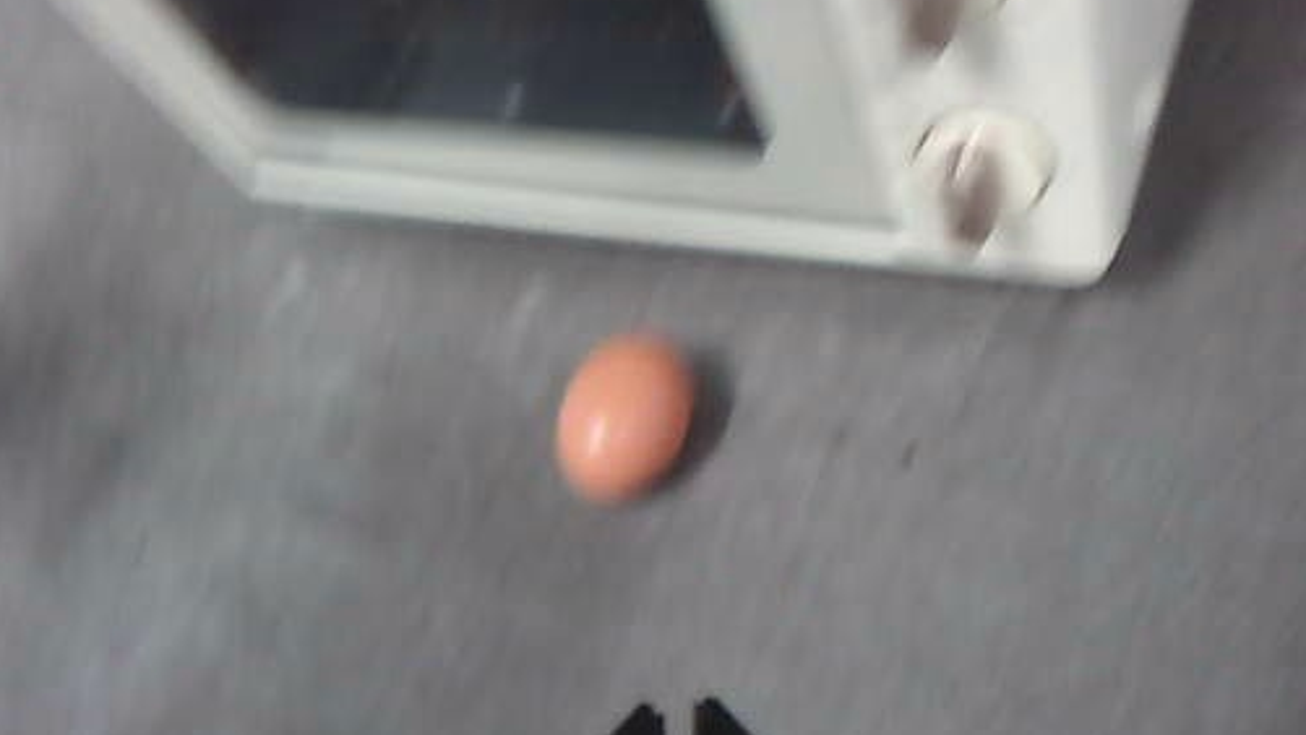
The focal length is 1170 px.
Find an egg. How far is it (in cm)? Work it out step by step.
Location: (624, 415)
Endpoints: (598, 500), (653, 335)
Span in the image = sqrt((653 - 598)^2 + (500 - 335)^2) = 174 px
True span ≈ 6.0 cm
Distance = focal length * true span / span in the image = 1170 * 6.0 / 174 = 40.3 cm
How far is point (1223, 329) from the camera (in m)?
0.360
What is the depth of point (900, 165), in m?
0.337
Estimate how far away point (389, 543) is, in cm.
42.5
